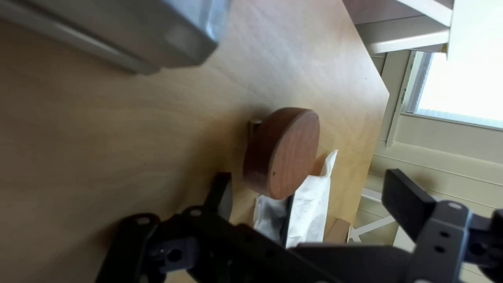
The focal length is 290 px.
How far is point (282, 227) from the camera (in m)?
0.233
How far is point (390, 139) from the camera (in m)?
1.141
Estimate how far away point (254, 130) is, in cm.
17.1
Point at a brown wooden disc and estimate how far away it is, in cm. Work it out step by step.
Position in the image: (280, 155)
Edges: (265, 195), (297, 108)
Span in pixels = √((297 − 265)² + (195 − 108)²) = 93 px
Actual span ≈ 5.5 cm
Depth = focal length × actual span ÷ span in pixels = 290 × 5.5 ÷ 93 = 17.2 cm
